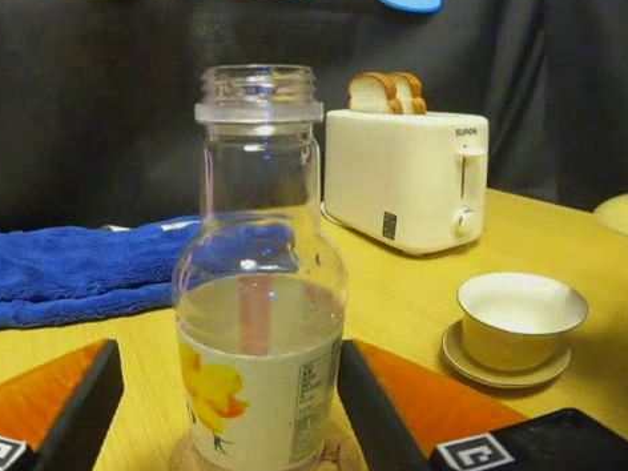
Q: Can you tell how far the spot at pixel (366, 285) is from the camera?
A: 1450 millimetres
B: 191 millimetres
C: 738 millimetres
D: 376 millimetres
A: D
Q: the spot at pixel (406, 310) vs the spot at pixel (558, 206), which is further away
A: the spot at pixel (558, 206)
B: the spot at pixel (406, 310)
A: A
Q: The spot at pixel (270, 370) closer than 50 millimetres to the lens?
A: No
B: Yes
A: A
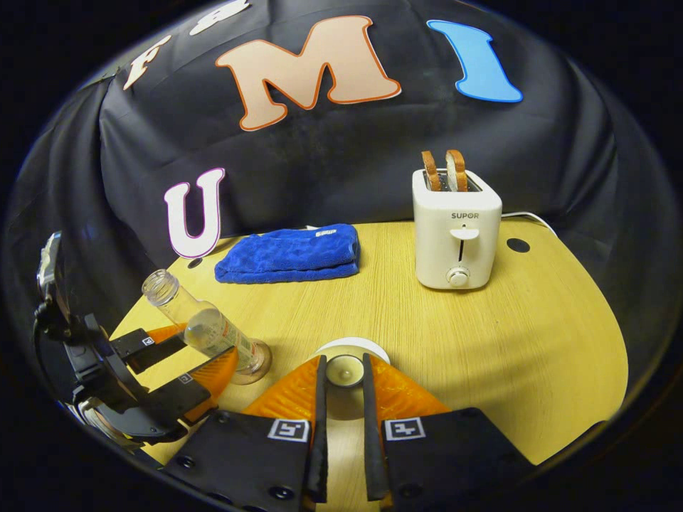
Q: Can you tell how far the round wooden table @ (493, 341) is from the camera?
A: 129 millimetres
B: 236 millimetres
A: B
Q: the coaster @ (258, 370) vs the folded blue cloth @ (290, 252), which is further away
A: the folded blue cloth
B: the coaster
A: A
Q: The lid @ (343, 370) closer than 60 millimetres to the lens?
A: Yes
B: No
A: B
